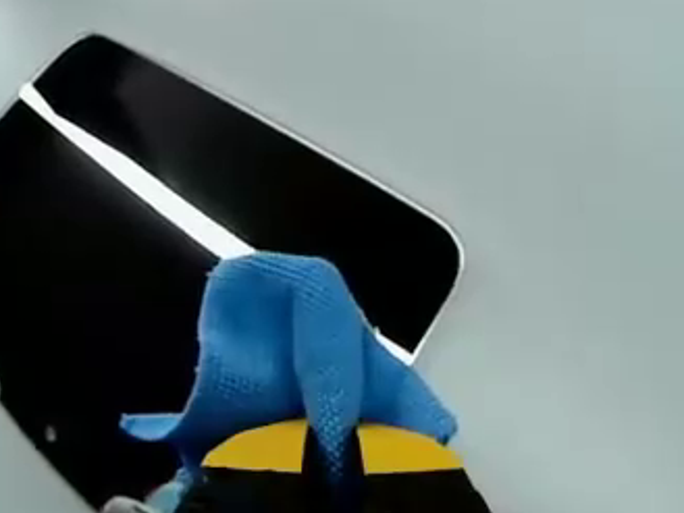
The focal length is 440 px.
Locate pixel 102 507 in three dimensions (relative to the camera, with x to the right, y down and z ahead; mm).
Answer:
(-82, 92, 120)

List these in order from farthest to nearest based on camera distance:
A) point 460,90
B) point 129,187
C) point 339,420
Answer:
point 460,90 → point 129,187 → point 339,420

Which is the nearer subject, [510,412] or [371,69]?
[510,412]

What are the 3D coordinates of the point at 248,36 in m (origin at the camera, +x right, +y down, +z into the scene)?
(-0.044, -0.107, 0.190)

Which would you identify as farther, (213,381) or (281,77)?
(281,77)

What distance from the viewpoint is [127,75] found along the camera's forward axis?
0.178 metres

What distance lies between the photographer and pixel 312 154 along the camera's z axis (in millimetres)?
163

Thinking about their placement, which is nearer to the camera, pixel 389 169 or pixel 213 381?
pixel 213 381

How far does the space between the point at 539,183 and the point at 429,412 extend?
104 millimetres

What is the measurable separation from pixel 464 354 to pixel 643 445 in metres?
0.089

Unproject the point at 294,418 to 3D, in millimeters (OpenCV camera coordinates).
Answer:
(-12, 44, 113)

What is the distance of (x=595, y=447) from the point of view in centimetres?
13.3

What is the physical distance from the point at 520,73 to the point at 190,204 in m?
0.160

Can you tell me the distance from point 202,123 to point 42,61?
0.130 metres

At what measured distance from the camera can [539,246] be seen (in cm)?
15.7

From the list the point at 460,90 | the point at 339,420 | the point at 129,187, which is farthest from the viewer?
the point at 460,90

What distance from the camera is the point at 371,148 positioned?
170 millimetres

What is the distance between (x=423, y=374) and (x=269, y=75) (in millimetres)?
140

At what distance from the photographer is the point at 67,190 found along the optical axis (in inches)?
6.26

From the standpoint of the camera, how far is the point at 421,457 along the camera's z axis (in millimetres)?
91

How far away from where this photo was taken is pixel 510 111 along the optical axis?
177mm

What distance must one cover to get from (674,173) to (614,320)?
0.090 metres

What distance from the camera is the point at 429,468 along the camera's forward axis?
0.086 m
